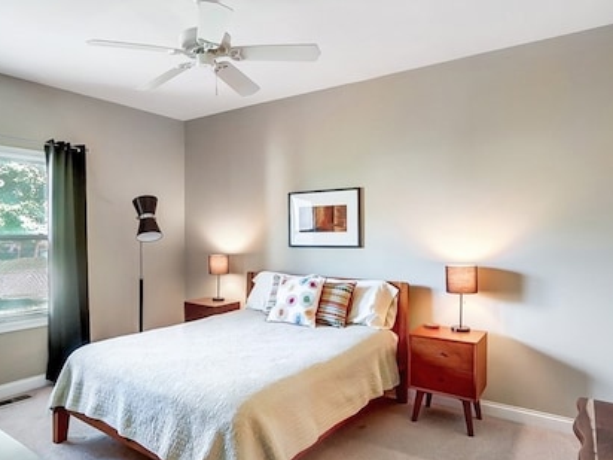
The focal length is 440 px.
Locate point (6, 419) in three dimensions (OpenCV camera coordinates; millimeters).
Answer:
(-2177, 1374, 2903)

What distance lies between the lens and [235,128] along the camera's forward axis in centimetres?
466

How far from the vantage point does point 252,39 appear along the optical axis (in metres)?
2.92

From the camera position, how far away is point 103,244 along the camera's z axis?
4.08 m

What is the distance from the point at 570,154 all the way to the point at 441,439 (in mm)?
2073

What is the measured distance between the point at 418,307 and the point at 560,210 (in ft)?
3.90

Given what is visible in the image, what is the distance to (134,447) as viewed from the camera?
7.27 ft

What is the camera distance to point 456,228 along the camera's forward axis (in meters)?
3.52

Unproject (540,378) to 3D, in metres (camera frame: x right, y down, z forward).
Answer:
(1.59, 1.03, 3.25)

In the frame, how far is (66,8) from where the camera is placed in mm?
2381

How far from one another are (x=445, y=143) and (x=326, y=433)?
2320mm

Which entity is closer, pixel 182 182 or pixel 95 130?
pixel 95 130

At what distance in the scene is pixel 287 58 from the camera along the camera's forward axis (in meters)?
2.43

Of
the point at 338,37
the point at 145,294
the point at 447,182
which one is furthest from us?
the point at 145,294

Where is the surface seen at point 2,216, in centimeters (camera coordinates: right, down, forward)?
(-256, -11, 336)

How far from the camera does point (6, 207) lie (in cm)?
340

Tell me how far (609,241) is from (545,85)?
1118mm

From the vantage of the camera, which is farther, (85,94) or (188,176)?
(188,176)

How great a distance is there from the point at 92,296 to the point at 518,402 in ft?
12.0

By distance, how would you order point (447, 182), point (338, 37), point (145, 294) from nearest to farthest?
point (338, 37), point (447, 182), point (145, 294)

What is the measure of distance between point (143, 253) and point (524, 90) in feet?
12.1

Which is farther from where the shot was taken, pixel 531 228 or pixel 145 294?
pixel 145 294

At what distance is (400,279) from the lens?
3747mm
